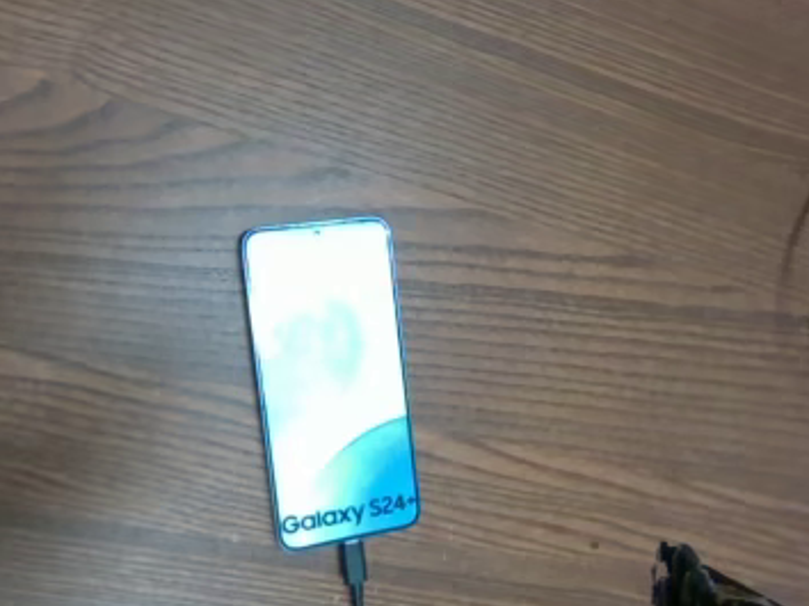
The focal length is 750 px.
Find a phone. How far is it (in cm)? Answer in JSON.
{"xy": [318, 264], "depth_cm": 36.0}
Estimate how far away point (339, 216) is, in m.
0.37
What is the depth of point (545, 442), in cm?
40.8
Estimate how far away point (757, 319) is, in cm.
44.7
